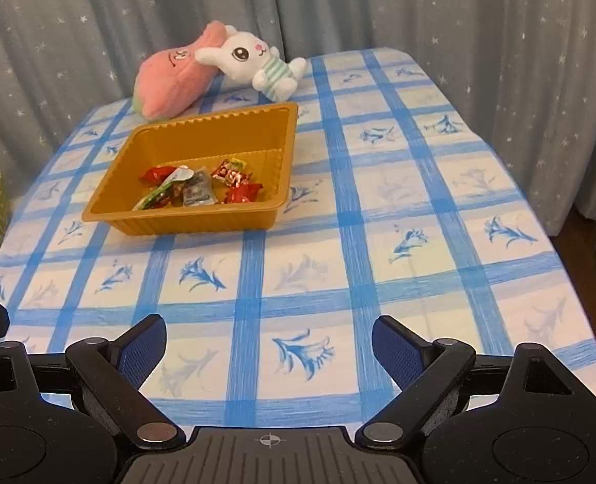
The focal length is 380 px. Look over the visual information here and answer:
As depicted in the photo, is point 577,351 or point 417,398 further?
point 577,351

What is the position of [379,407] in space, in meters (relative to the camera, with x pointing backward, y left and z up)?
(-0.294, -0.069, -0.136)

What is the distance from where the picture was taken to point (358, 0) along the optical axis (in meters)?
0.78

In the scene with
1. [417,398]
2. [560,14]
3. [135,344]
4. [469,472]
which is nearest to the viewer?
[469,472]

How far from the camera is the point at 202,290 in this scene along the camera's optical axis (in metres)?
0.41

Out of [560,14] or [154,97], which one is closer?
[154,97]

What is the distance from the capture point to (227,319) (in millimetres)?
380

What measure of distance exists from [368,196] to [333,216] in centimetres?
5.4

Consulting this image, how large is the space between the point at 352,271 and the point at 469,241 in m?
0.14

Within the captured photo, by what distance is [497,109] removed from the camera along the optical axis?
1049 mm

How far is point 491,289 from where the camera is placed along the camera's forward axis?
34.8 cm

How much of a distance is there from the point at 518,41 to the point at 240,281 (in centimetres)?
102.8

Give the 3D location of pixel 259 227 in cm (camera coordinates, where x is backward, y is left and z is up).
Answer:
(-45.8, 4.6, 1.7)

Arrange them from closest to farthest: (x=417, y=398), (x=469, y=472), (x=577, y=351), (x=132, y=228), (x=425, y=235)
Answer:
(x=469, y=472), (x=417, y=398), (x=577, y=351), (x=425, y=235), (x=132, y=228)

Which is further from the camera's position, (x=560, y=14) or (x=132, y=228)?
(x=560, y=14)

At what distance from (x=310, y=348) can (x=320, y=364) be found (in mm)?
19

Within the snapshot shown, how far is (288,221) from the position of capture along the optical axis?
0.46 metres

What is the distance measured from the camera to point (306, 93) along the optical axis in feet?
2.27

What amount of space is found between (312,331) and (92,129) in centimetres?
72.1

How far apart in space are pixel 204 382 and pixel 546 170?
49.69 inches

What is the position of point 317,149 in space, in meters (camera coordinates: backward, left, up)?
(-0.556, -0.029, 0.135)

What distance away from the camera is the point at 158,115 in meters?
0.63

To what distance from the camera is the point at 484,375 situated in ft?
0.28
